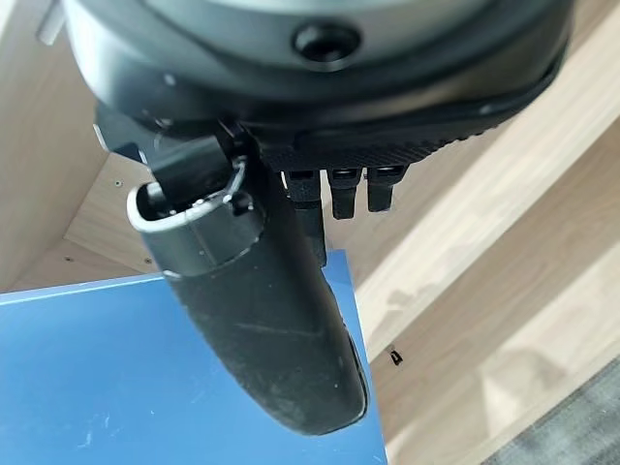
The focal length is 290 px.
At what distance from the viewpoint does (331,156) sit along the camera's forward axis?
0.067 meters

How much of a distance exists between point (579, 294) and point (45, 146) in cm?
77.9

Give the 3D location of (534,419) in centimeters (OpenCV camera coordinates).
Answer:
(37.4, 29.4, 48.2)

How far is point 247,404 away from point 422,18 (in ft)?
0.543

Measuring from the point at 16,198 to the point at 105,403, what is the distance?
0.911 feet

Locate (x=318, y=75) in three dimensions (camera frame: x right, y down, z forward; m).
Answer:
(0.001, -0.026, 0.046)

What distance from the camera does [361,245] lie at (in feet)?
1.465

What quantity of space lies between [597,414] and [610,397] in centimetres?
3.5

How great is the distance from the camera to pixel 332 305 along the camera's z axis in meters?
0.074

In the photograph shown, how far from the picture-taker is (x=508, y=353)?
548 mm

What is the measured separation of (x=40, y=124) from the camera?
25.4cm

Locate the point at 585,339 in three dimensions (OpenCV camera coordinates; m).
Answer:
(0.450, 0.157, 0.472)

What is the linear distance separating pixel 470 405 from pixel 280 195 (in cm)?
67.0

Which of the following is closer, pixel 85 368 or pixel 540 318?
pixel 85 368

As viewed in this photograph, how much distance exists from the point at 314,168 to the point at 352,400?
0.064m

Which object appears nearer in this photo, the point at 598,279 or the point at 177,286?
the point at 177,286

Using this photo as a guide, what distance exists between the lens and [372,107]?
0.050 m

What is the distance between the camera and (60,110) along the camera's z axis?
0.272m

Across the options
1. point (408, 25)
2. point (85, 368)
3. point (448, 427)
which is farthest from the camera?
point (448, 427)

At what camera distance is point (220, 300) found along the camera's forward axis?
58 millimetres

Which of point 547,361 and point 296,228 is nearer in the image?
point 296,228

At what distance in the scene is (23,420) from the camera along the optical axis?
121 mm

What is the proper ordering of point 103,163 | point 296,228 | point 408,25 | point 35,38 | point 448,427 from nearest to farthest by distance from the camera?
point 408,25 → point 296,228 → point 35,38 → point 103,163 → point 448,427
